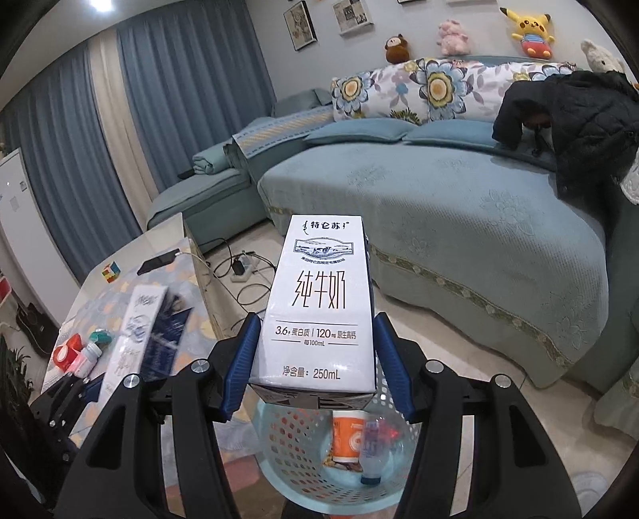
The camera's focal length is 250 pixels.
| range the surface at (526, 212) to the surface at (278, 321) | 51.9cm |
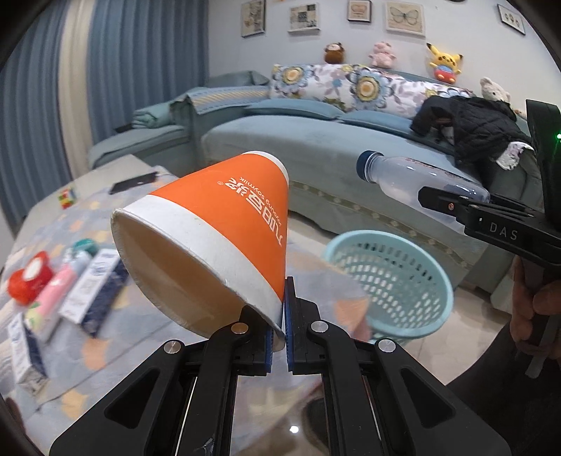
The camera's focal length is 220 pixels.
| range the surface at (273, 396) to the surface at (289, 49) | 211.3cm |
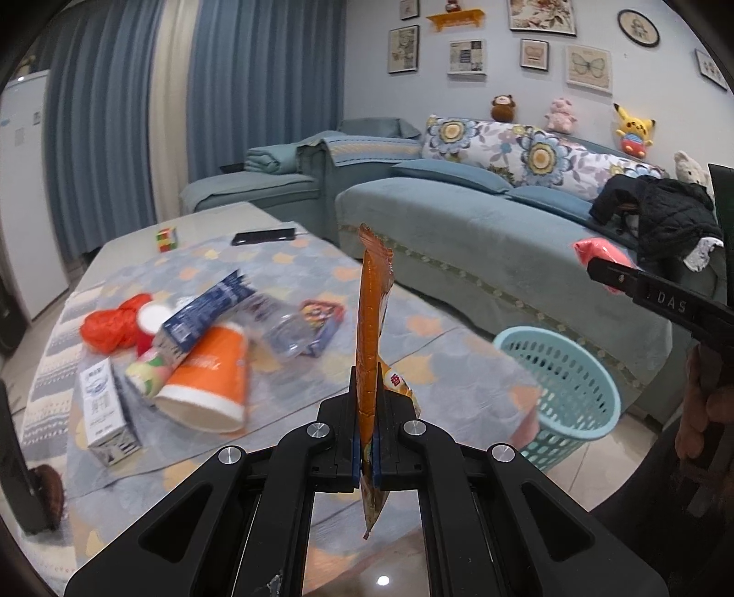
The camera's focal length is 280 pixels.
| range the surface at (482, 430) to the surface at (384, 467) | 21.7cm |
